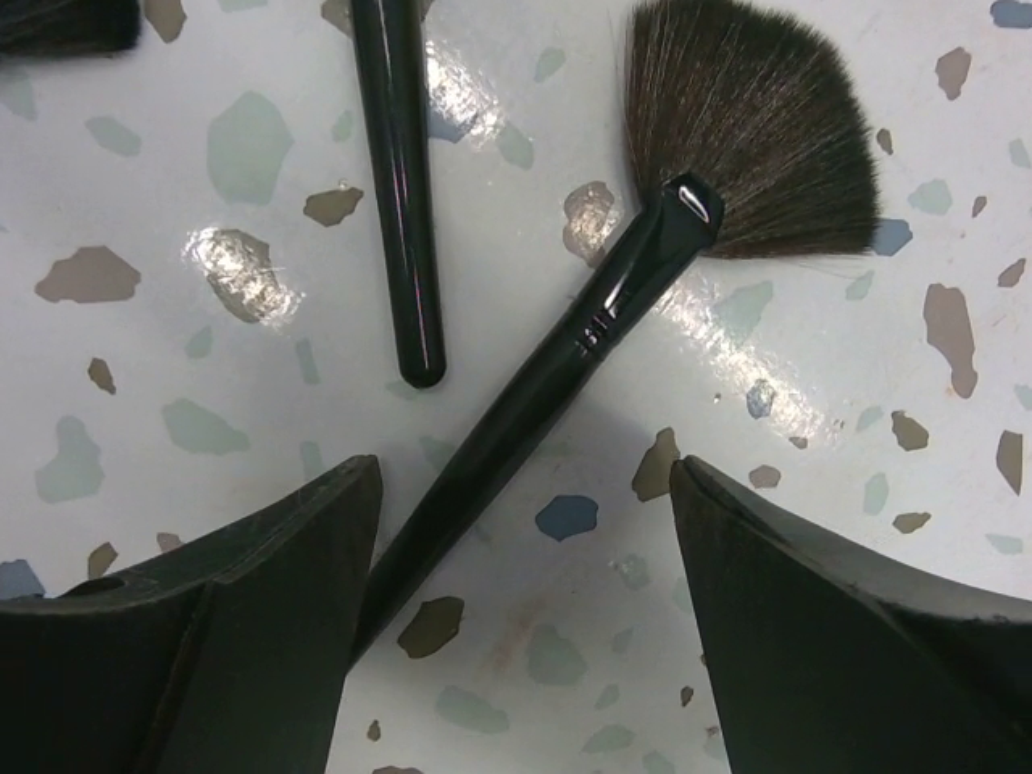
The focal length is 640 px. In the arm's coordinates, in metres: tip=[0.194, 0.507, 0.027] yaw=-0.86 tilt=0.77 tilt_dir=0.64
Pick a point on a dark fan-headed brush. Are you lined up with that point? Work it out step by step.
Dark fan-headed brush: pixel (66, 39)
Where the gripper would land if lowered straight down: (522, 471)
Gap right in the picture ~ -0.093 m
Gap up in the picture ~ 0.092 m
Picture right, in the arm's axes = (cos(yaw), sin(yaw)) = (cos(-0.86), sin(-0.86)) = (0.652, -0.758)
Picture up, in the arm's axes = (-sin(yaw), cos(yaw)) = (0.758, 0.652)
Move = gap right * picture right + gap up * picture up = -0.093 * (0.652, -0.758) + 0.092 * (0.758, 0.652) = (0.009, 0.130) m
Goal = tip + move = (0.194, 0.507) + (0.009, 0.130) = (0.203, 0.637) m
Distance to move = sqrt(0.009**2 + 0.130**2) = 0.130 m
Lined up (within 0.02 m)? 0.130 >= 0.02, so no
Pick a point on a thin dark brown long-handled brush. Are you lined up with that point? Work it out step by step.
Thin dark brown long-handled brush: pixel (747, 129)
Where the gripper would land if lowered straight down: (522, 471)
Gap right in the picture ~ 0.048 m
Gap up in the picture ~ 0.076 m
Picture right, in the arm's axes = (cos(yaw), sin(yaw)) = (cos(-0.86), sin(-0.86)) = (0.652, -0.758)
Picture up, in the arm's axes = (-sin(yaw), cos(yaw)) = (0.758, 0.652)
Move = gap right * picture right + gap up * picture up = 0.048 * (0.652, -0.758) + 0.076 * (0.758, 0.652) = (0.089, 0.013) m
Goal = tip + move = (0.194, 0.507) + (0.089, 0.013) = (0.283, 0.520) m
Distance to move = sqrt(0.089**2 + 0.013**2) = 0.090 m
Lined up (within 0.02 m)? 0.090 >= 0.02, so no
